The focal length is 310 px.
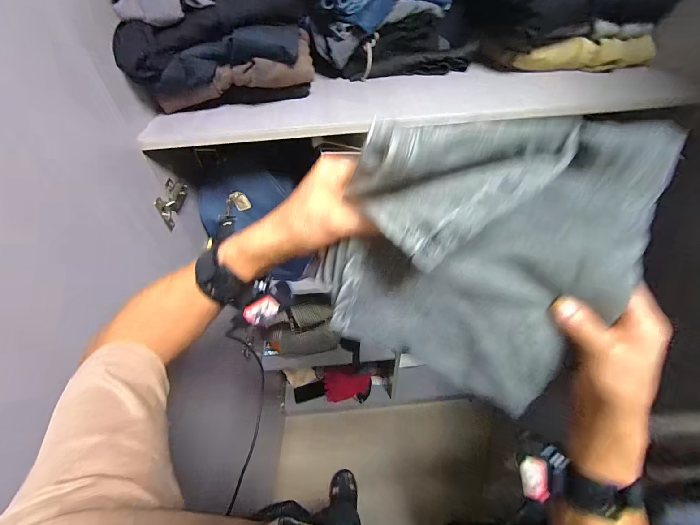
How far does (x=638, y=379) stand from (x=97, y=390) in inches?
17.85

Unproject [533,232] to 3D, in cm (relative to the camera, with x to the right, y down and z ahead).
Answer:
(16.7, -2.7, 28.5)

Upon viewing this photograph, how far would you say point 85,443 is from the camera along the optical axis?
0.221m

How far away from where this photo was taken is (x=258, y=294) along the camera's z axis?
1.073 ft

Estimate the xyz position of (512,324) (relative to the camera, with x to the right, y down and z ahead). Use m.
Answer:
(0.166, 0.063, 0.320)

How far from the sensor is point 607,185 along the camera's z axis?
0.249 meters

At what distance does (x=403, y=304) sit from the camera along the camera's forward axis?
0.319 meters

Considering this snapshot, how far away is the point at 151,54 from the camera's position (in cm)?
46.5

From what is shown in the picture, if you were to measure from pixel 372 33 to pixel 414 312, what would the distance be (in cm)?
55.7

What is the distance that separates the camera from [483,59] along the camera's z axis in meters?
0.663

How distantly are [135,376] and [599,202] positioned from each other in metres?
0.416

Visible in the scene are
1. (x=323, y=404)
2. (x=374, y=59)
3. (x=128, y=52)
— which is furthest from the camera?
(x=323, y=404)

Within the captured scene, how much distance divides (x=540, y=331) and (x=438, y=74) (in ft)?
1.921

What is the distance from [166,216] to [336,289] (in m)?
0.425

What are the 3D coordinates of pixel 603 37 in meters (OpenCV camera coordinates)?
(0.481, -0.426, 0.594)

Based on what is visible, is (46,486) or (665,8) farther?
(665,8)

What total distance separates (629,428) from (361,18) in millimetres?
706

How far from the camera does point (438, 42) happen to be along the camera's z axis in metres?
0.678

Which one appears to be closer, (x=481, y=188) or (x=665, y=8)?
(x=481, y=188)

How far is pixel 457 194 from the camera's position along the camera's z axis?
0.240 metres

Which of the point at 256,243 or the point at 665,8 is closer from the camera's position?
the point at 256,243

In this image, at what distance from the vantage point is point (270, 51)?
498 millimetres

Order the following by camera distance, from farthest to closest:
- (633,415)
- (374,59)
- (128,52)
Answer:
(374,59), (128,52), (633,415)
